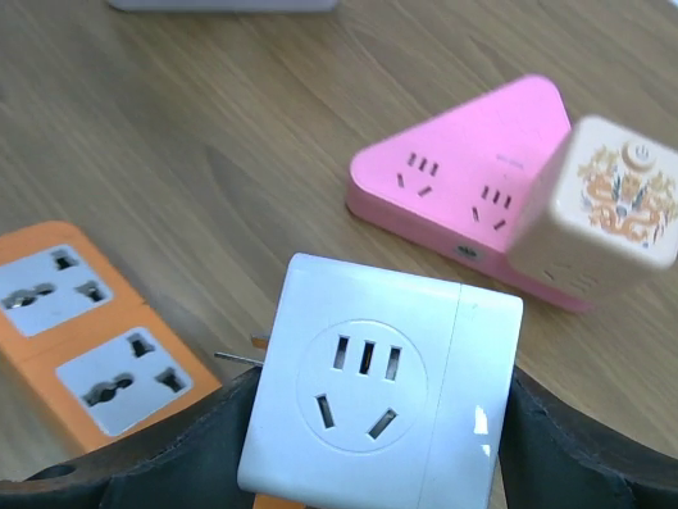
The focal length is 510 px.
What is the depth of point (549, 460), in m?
0.090
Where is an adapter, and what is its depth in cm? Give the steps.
Location: (377, 419)
Edge pixels: (263, 371), (502, 419)
Size in the image = sqrt((502 - 263)^2 + (419 - 371)^2) = 244 px
True size ≈ 5.6 cm
Depth = focal length * true size / size in the image = 510 * 5.6 / 244 = 11.7 cm
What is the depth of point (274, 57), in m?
0.323
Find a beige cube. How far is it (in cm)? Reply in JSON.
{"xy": [603, 221], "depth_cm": 19.7}
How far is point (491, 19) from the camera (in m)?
0.395
